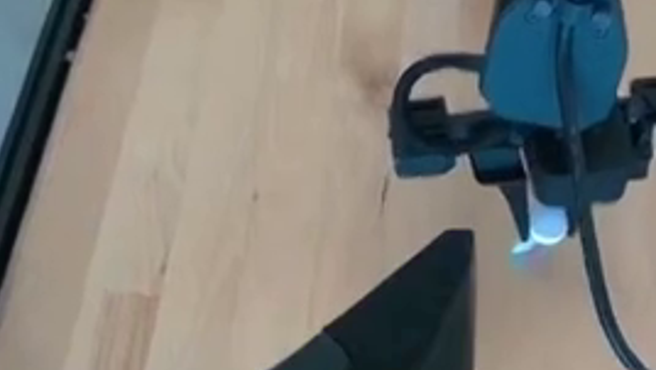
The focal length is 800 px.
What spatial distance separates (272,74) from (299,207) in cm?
11.3

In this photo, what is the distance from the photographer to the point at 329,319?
53.0cm

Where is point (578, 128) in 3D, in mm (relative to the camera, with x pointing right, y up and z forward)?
(113, 25, 341)

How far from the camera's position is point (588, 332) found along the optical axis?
0.516 m

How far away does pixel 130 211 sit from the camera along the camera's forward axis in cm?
57.1

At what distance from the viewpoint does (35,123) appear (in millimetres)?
600

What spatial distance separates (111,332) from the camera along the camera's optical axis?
0.535 m

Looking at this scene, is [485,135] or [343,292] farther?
[343,292]

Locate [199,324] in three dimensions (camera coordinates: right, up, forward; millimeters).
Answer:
(-77, -88, 534)

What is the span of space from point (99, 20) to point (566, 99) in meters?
0.426

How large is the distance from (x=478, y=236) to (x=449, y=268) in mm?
469

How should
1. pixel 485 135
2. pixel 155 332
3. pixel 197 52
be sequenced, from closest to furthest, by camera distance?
1. pixel 485 135
2. pixel 155 332
3. pixel 197 52

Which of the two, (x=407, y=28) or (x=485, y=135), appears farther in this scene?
(x=407, y=28)

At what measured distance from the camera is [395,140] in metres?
0.433

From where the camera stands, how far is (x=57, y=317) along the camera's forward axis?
541 mm

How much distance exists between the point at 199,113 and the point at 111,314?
6.04 inches

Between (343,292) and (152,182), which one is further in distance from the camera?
(152,182)

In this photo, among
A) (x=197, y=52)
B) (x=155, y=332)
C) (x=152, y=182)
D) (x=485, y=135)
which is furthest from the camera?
(x=197, y=52)

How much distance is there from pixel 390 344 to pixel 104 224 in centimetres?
51.6

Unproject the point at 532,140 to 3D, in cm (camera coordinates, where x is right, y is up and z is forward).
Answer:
(10.7, 2.3, 40.3)

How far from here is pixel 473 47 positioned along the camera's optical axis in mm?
622

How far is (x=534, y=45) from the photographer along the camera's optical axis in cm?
31.7

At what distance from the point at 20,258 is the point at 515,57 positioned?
0.374 m
